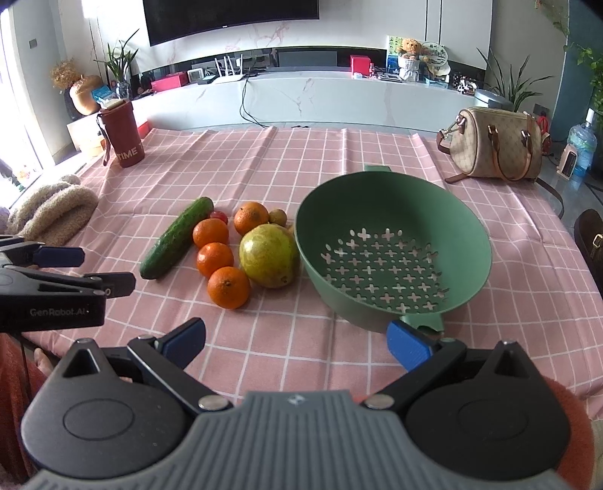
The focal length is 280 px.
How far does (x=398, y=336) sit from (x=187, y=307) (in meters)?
0.24

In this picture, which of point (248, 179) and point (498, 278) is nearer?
point (498, 278)

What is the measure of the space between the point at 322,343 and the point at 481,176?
43.2 cm

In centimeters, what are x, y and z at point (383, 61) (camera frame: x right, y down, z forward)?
(57.2, -128.2, 149.7)

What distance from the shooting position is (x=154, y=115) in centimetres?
167.7

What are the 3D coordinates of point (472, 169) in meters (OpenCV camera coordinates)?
(0.316, -0.153, 0.423)

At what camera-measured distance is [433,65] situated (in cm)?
135.0

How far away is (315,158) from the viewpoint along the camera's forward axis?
500 mm

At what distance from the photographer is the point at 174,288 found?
0.31 meters

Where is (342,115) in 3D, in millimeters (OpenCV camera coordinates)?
(278, -859, 1591)

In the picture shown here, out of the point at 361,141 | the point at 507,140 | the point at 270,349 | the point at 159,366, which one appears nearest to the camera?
the point at 159,366

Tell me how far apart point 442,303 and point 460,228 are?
0.09m

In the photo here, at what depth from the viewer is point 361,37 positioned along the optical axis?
137.8 centimetres

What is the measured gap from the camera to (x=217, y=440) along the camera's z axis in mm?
43

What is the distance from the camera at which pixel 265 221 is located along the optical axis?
1.128 ft

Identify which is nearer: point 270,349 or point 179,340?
point 179,340

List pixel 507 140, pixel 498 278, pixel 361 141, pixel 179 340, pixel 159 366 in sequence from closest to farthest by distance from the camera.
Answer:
pixel 159 366, pixel 179 340, pixel 498 278, pixel 507 140, pixel 361 141

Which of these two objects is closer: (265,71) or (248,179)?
(248,179)

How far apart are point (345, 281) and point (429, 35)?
190.6 centimetres

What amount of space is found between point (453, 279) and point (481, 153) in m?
0.28

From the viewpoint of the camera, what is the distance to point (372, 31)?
1333 mm

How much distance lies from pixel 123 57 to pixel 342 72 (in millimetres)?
1633

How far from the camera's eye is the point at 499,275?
0.29m
